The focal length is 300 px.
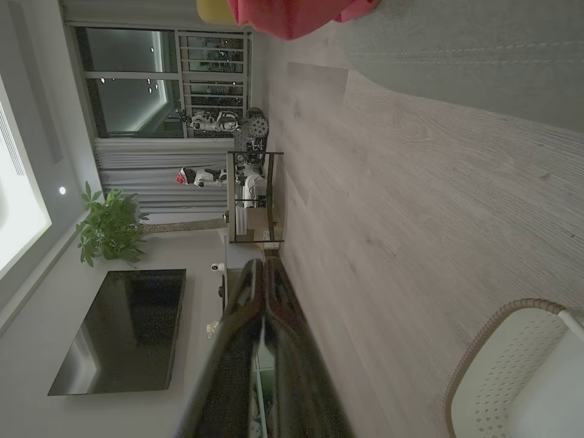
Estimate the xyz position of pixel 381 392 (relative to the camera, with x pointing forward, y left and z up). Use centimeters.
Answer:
(106.2, -29.9, -58.9)

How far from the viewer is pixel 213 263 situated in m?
3.057

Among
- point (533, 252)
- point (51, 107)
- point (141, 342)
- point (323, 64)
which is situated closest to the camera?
point (533, 252)

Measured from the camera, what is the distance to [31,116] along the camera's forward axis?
313.0 cm

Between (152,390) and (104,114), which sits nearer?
(152,390)

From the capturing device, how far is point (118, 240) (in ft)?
11.428

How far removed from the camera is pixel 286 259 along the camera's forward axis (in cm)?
257.9

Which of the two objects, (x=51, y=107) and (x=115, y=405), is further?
(x=51, y=107)

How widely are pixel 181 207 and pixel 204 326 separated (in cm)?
217.4

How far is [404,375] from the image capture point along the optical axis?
91.0cm

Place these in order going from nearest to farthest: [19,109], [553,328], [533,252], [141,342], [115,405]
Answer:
1. [553,328]
2. [533,252]
3. [115,405]
4. [141,342]
5. [19,109]

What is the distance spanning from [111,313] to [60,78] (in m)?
2.888

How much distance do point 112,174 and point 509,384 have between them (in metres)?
4.505

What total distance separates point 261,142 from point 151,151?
4.955ft

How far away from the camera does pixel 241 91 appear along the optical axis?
3.938m

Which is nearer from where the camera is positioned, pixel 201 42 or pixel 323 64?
pixel 323 64

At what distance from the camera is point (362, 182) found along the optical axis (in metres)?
1.130

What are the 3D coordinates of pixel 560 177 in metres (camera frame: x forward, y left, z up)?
(0.482, -0.396, 0.062)

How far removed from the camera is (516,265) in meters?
0.558

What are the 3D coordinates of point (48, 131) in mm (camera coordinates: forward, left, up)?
(3420, 2973, 1073)

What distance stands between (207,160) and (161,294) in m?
1.944

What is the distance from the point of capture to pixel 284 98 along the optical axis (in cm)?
245.2

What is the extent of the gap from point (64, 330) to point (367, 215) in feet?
8.877
